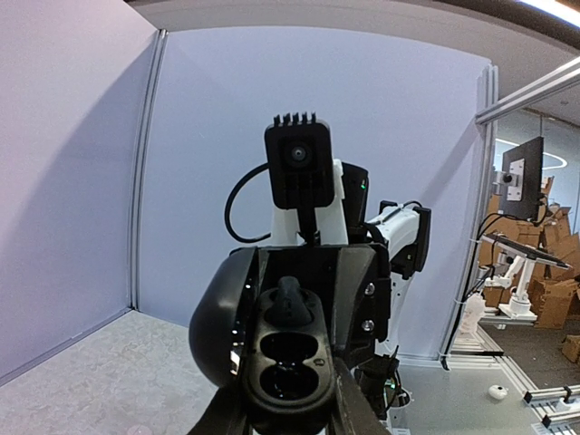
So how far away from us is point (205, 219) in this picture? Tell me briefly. Around 0.897 m.
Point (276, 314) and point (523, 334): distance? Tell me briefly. 3.829 m
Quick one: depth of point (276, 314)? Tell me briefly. 0.093 m from the camera.
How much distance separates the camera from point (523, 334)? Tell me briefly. About 2.554 m.
